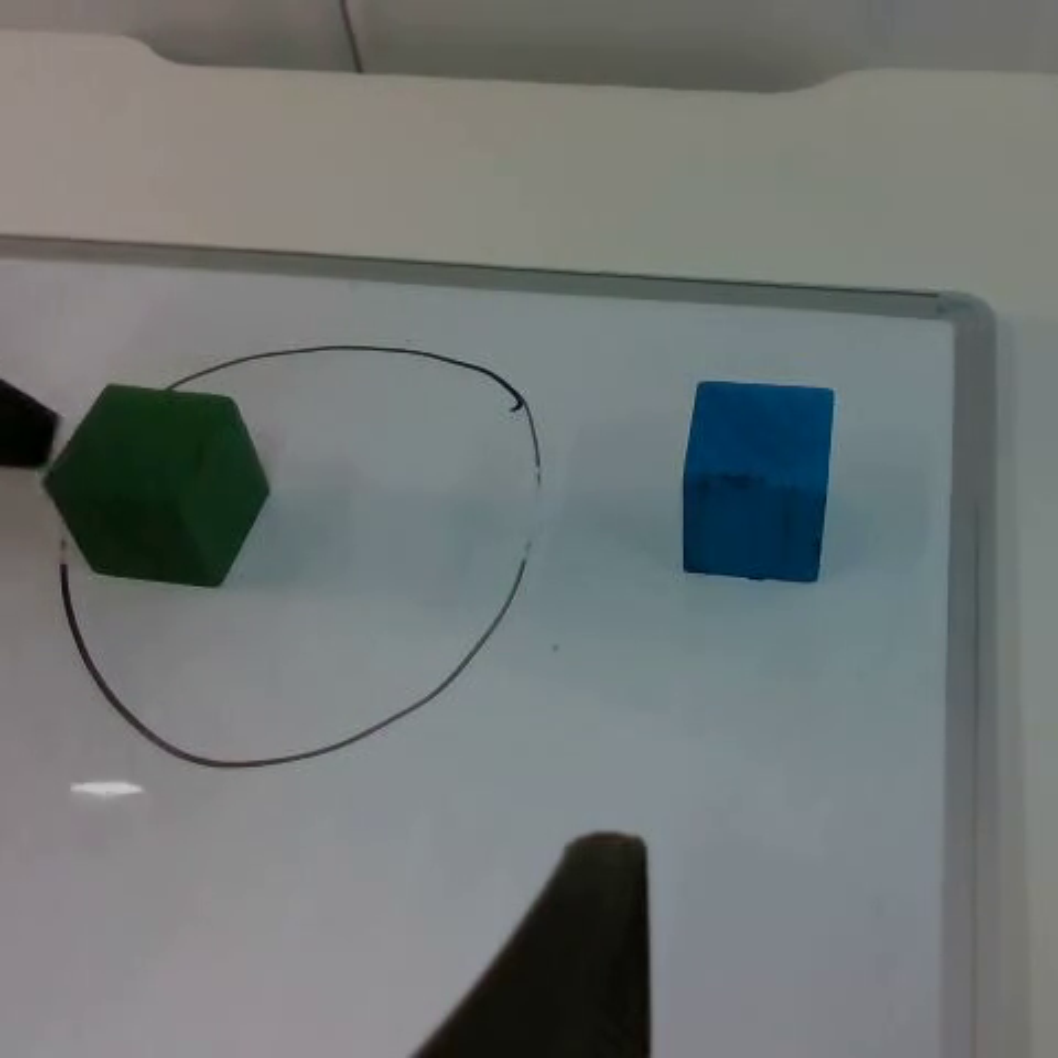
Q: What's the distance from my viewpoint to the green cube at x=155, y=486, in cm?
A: 45.0
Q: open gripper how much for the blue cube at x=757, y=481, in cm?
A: 4.8
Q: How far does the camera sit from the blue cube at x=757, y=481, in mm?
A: 444
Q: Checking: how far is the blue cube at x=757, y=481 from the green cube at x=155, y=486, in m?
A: 0.200
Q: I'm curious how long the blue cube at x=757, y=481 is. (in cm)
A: 6.9
